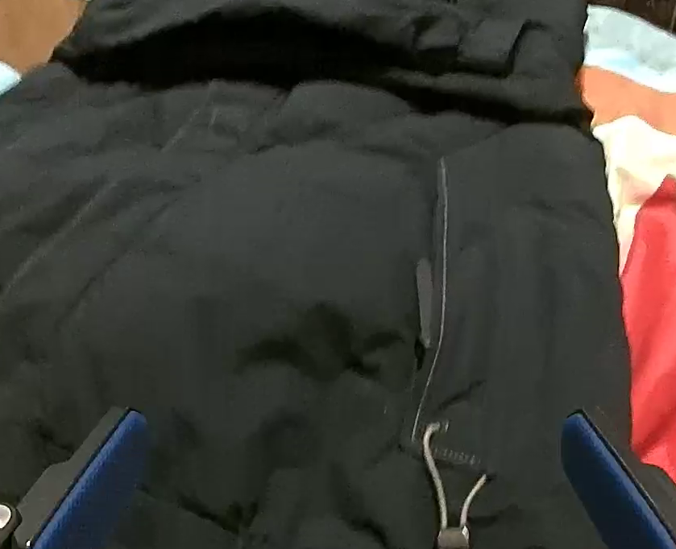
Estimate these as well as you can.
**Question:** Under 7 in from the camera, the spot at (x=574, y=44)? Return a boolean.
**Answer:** False

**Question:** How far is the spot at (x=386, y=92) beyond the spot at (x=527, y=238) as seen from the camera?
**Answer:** 3.5 in.

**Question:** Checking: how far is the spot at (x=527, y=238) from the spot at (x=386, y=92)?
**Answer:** 6.3 in.

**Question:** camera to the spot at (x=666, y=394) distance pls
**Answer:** 8.2 in.

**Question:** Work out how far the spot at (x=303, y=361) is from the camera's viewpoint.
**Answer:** 7.9 in.

